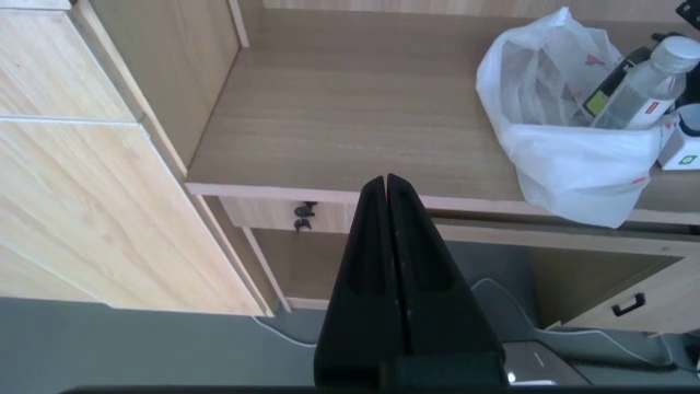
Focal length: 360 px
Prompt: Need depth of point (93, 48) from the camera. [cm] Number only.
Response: 32.4

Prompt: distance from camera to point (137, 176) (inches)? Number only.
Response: 18.4

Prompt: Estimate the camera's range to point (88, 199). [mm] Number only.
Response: 517

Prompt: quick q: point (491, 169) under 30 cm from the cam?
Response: No.

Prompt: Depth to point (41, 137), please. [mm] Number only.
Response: 412

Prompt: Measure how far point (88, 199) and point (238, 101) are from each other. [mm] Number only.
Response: 262

